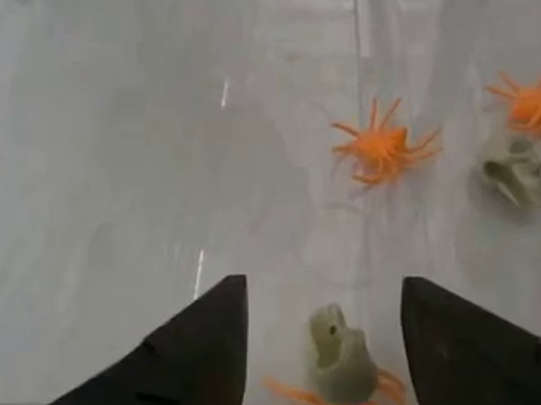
- What's the camera depth reading for the skull @ x=509, y=160?
- 14.5 centimetres
- I'd like the real length of the skull @ x=509, y=160, please.
- 2.4 centimetres
